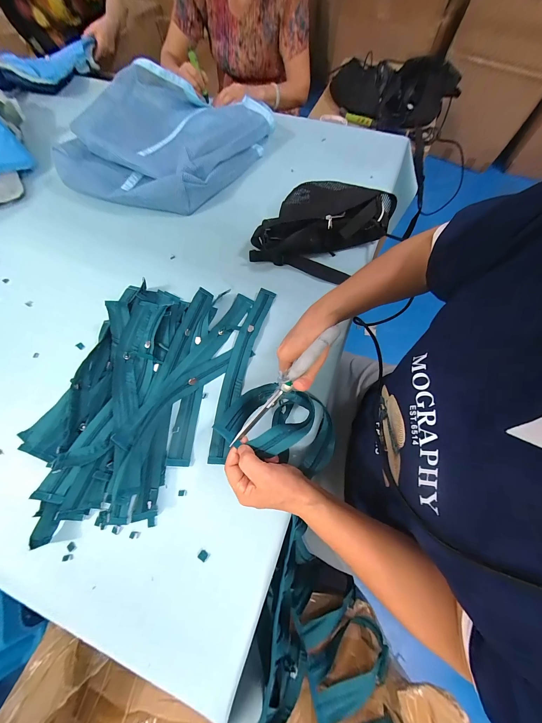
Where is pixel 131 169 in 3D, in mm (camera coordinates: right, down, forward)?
(-333, -458, 596)

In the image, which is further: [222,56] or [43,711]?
[222,56]

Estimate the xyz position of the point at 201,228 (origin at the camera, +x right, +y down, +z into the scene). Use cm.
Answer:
(-15.5, -29.4, 55.3)

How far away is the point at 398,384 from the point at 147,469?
0.352m

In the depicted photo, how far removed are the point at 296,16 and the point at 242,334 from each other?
1.024 m

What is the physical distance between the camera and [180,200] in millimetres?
561

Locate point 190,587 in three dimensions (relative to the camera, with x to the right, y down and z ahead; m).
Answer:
(-0.098, 0.278, 0.306)

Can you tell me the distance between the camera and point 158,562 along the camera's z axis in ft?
1.035

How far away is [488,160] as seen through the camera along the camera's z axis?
1.835m

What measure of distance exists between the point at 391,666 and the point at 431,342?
1.737 ft

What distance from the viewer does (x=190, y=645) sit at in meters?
0.283

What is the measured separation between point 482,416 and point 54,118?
48.82 inches

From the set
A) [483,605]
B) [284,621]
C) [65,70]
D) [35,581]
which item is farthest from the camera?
[65,70]

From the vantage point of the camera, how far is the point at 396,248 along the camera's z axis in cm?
33.4

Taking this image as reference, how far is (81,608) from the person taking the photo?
29.5cm

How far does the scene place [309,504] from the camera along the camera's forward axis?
27.3cm

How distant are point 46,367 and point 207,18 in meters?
1.111

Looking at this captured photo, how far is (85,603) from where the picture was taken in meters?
0.297

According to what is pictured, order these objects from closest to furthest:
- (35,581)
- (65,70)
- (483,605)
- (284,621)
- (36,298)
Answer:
(483,605), (35,581), (284,621), (36,298), (65,70)

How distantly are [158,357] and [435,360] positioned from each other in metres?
0.385

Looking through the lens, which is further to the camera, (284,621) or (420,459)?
(284,621)

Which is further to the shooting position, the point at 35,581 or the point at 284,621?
the point at 284,621

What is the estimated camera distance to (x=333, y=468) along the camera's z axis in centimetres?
48.5
